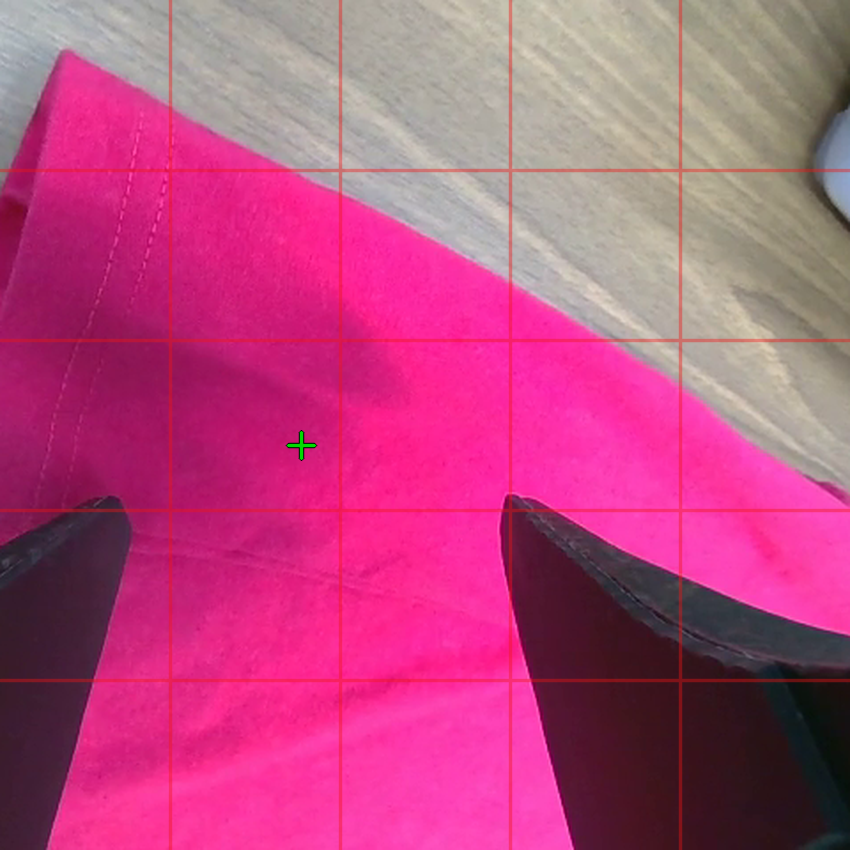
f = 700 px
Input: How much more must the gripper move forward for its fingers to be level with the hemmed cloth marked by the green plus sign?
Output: 2.3 cm
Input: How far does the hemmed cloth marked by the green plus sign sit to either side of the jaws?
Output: 0.3 cm to the left
